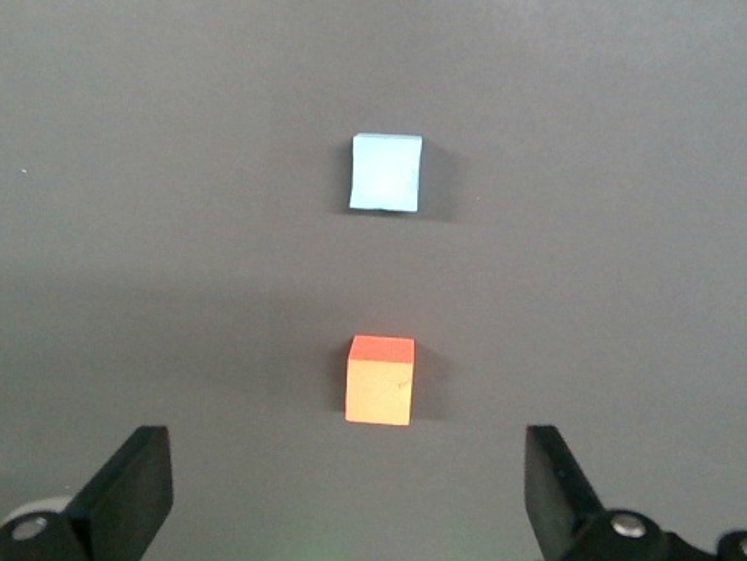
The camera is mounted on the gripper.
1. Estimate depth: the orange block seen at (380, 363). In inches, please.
The estimated depth of the orange block seen at (380, 363) from the camera is 21.9in.
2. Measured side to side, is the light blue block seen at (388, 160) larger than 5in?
No
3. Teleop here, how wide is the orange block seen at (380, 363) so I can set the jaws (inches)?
The true width of the orange block seen at (380, 363) is 2.3in.
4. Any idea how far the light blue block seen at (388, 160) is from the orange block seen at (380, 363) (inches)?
Taking depth into account, the light blue block seen at (388, 160) and the orange block seen at (380, 363) are 7.3in apart.
